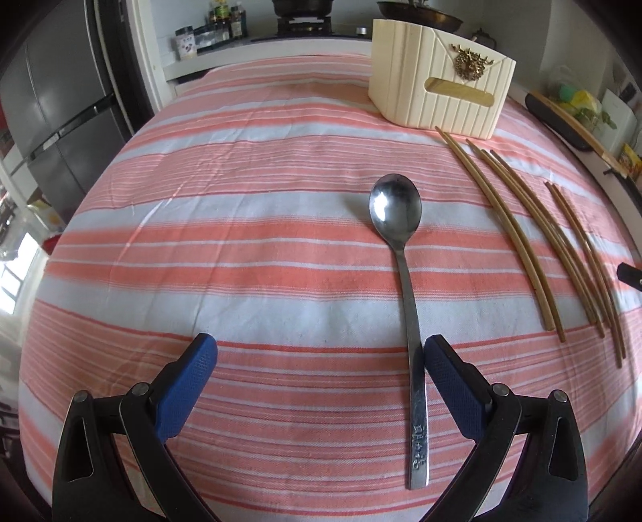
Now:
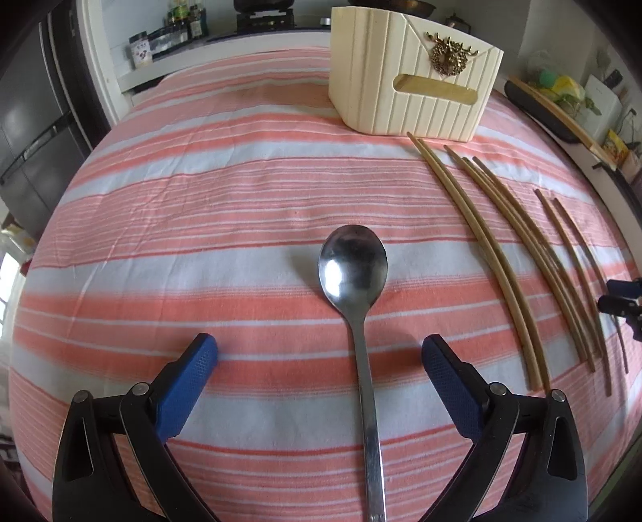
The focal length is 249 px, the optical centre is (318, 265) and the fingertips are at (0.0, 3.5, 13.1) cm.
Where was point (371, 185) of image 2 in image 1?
[407, 160]
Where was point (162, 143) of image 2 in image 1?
[223, 118]
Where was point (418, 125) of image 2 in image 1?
[444, 121]
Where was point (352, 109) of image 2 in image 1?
[390, 103]
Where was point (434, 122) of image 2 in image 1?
[458, 119]
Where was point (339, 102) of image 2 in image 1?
[379, 99]
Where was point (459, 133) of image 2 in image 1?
[479, 131]
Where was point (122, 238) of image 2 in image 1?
[188, 182]
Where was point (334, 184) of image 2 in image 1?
[378, 157]
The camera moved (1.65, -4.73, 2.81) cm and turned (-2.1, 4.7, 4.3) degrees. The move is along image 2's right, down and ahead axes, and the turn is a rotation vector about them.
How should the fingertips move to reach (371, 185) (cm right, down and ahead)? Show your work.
Match in image 1: (407, 160)
Lens distortion: too large to triangulate
Estimated depth ≈ 16.9 cm
Right of the camera ≈ 3.8 cm
Down from the camera ≈ -5.7 cm
Offset = (right, down, depth) - fingertips = (3.8, -5.7, 16.9) - (0.0, 3.5, 13.1) = (3.8, -9.2, 3.8) cm
Would the fingertips close on that exact spot? no
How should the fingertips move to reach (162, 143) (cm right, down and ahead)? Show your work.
Match in image 1: (223, 118)
Lens distortion: large, but it has little effect on this depth
Without the rotation = (223, 118) rotated by (2.1, -4.7, -4.3) degrees = (184, 108)
Parallax in y = 108 - 143 = -35 px
Pixels from centre = 108 - 265 = -157 px
Depth = (focal length × move down - pixels from centre × move ahead) / parallax = (249 × (-4.73) - (-157) × 2.81) / (-35) = (-1177.77 - (-441.17)) / (-35) = -736.6 / (-35) = 21.0 cm
Right of the camera ≈ -17.3 cm
Down from the camera ≈ -13.4 cm
Offset = (right, down, depth) - fingertips = (-17.3, -13.4, 21.0) - (0.0, 3.5, 13.1) = (-17.3, -16.9, 7.9) cm
Would the fingertips close on that exact spot? no
